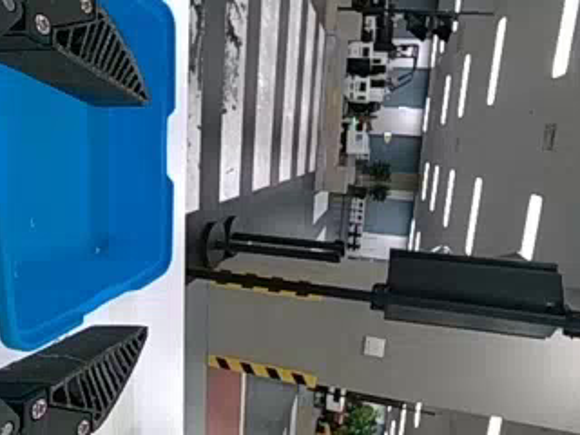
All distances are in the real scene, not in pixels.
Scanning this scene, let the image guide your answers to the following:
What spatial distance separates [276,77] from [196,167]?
1809 millimetres

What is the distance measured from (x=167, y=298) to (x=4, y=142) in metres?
0.382

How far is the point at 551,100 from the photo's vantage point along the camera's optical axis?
3937mm

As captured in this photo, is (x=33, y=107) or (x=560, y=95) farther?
(x=560, y=95)

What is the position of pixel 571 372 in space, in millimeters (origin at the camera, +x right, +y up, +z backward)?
(1660, -915, -2291)

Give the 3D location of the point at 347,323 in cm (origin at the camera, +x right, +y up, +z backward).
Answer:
(37.1, -69.2, -255.9)

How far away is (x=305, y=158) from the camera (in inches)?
223.94

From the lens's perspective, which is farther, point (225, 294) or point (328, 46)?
point (328, 46)

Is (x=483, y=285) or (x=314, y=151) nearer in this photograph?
(x=483, y=285)

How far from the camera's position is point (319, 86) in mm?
6244

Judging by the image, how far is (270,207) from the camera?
421.5 cm

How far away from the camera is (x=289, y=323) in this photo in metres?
2.650

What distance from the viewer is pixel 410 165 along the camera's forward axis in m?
12.261

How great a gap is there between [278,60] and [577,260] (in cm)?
315.4

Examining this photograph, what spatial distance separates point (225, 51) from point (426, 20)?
498.9 cm

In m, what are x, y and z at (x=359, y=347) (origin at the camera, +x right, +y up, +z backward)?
(0.456, -0.849, -2.566)

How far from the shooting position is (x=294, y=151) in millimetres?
4991

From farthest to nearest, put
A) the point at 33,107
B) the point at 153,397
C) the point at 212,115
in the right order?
the point at 212,115
the point at 153,397
the point at 33,107

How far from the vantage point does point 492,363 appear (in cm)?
238.8

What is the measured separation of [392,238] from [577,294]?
395.14 inches

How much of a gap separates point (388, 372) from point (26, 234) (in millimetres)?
2549

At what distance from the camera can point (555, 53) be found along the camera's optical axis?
13.002 feet

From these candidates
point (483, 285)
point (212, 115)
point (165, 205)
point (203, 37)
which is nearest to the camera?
point (165, 205)
